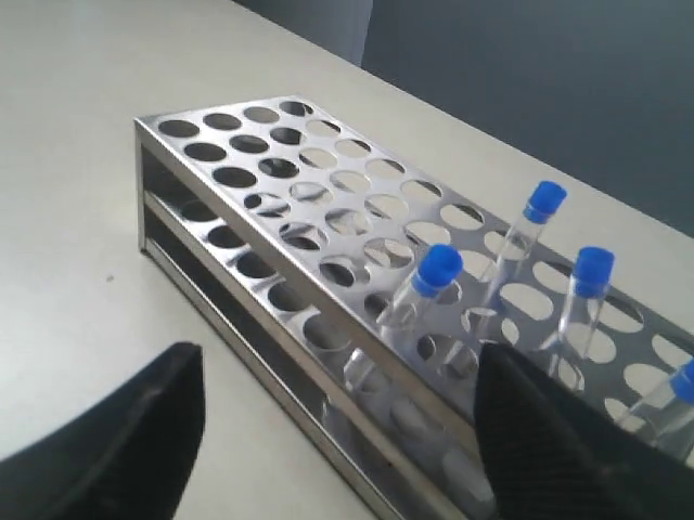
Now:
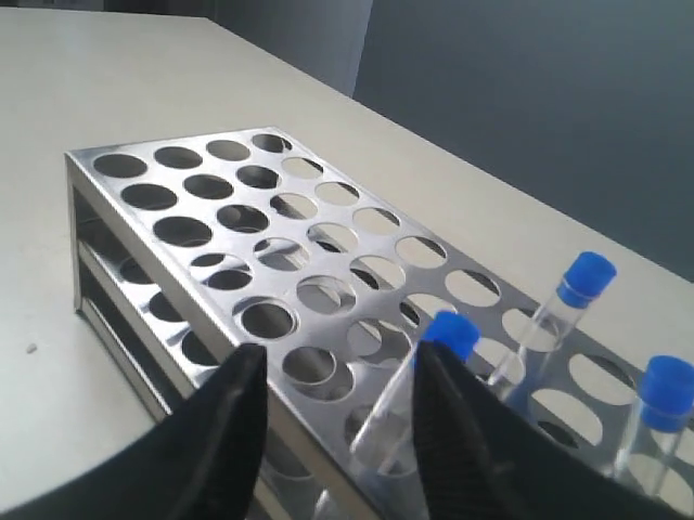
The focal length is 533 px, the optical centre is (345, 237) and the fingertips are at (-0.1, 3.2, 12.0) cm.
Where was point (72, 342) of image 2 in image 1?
[140, 274]
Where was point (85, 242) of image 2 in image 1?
[150, 191]
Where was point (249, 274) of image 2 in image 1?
[288, 209]
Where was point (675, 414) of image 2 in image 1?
[597, 284]
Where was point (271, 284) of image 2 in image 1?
[306, 215]
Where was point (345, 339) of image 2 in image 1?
[363, 250]
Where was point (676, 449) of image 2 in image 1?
[599, 315]
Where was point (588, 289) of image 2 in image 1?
[547, 209]
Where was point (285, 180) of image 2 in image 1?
[309, 138]
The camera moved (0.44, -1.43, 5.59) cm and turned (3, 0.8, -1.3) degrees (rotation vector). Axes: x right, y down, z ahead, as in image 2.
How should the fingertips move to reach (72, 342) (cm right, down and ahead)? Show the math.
In image 1: (140, 274)
Lens distortion: small
Corrected for the turn = (140, 274) rotated by (-3, -0.8, 1.3) degrees = (129, 298)
Parallax in x = 129 - 72 = 57 px
Pixels from centre = 129 - 345 = -216 px
Depth = (focal length * move right - pixels from centre * move ahead) / parallax = (533 * 0.44 - (-216) * 5.59) / 57 = (234.52 - (-1207.44)) / 57 = 1441.96 / 57 = 25.3 cm
Right of the camera: about -12.8 cm
Down from the camera: about 4.9 cm
From the fingertips = (right, down, depth) - fingertips = (-12.8, 4.9, 25.3) - (-0.1, 3.2, 12.0) = (-12.7, 1.7, 13.3) cm
Is that point where the fingertips would close? no
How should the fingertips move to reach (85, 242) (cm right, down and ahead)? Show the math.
In image 1: (150, 191)
Lens distortion: small
Corrected for the turn = (150, 191) rotated by (-3, -0.8, 1.3) degrees = (143, 214)
Parallax in x = 143 - 85 = 58 px
Pixels from centre = 143 - 345 = -202 px
Depth = (focal length * move right - pixels from centre * move ahead) / parallax = (533 * 0.44 - (-202) * 5.59) / 58 = (234.52 - (-1129.18)) / 58 = 1363.7 / 58 = 23.5 cm
Right of the camera = (x - centre x) * depth / focal length = (85 - 345) * 23.5 / 533 = -11.5 cm
Down from the camera = (y - centre y) * depth / focal length = (242 - 237) * 23.5 / 533 = 0.2 cm
From the fingertips = (right, down, depth) - fingertips = (-11.5, 0.2, 23.5) - (-0.1, 3.2, 12.0) = (-11.4, -3.0, 11.5) cm
Is that point where the fingertips would close? no
